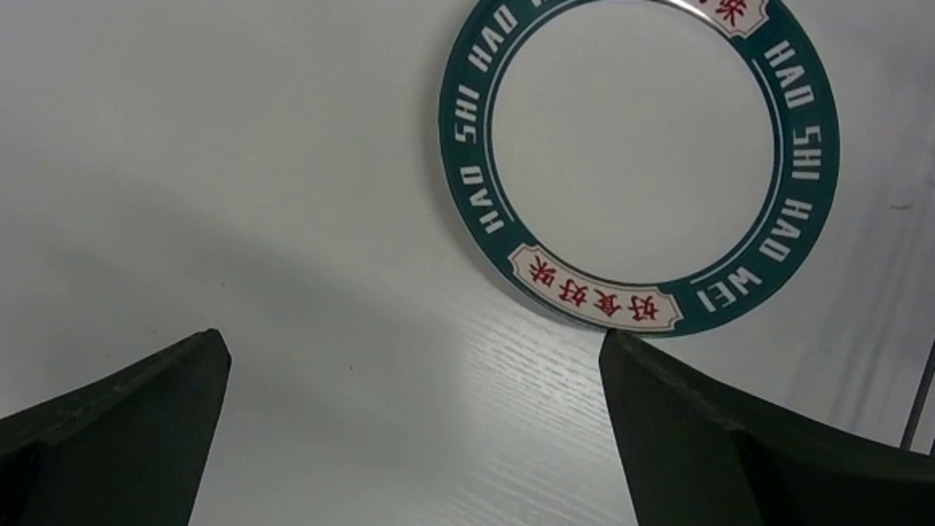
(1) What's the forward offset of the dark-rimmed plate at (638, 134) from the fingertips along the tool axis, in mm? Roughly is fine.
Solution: 147 millimeters
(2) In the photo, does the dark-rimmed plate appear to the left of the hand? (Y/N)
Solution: N
